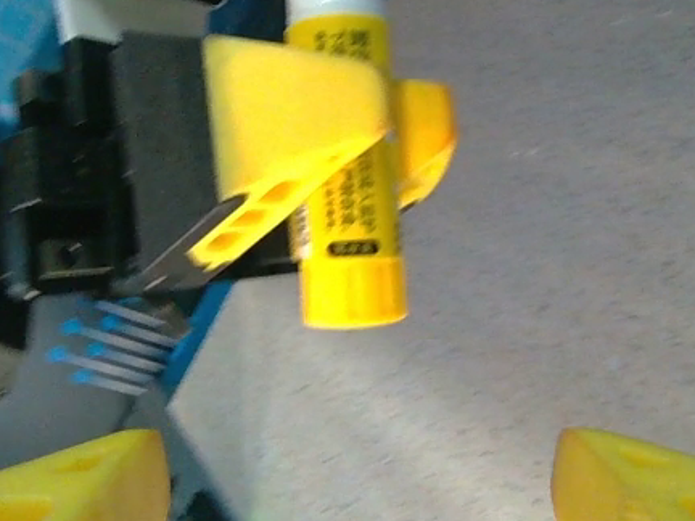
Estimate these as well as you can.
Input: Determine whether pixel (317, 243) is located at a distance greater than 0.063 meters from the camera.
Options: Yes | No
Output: Yes
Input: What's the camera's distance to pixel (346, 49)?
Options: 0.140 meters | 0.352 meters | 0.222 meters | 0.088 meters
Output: 0.140 meters
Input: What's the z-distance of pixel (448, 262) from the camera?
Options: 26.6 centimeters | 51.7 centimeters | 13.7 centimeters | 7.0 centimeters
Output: 51.7 centimeters
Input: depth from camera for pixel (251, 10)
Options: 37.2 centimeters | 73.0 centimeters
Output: 73.0 centimeters
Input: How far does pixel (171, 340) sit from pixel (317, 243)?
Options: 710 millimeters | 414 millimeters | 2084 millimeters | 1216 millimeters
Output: 710 millimeters
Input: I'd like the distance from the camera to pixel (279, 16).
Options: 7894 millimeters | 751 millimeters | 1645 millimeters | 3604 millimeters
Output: 751 millimeters
